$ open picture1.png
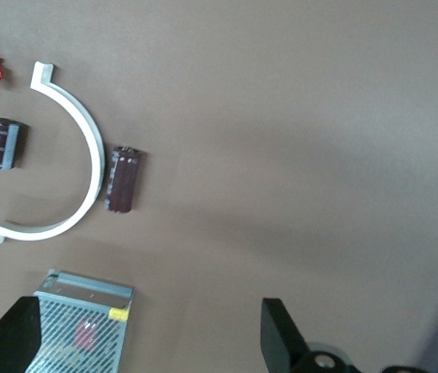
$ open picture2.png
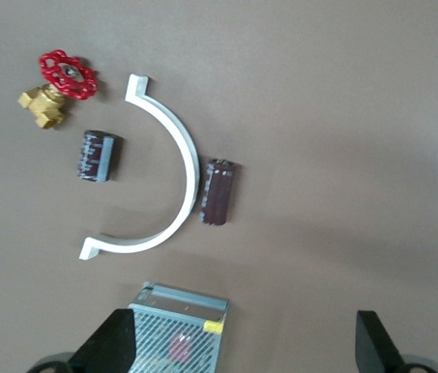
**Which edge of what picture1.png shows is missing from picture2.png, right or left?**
right

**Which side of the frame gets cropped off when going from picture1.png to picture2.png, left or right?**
right

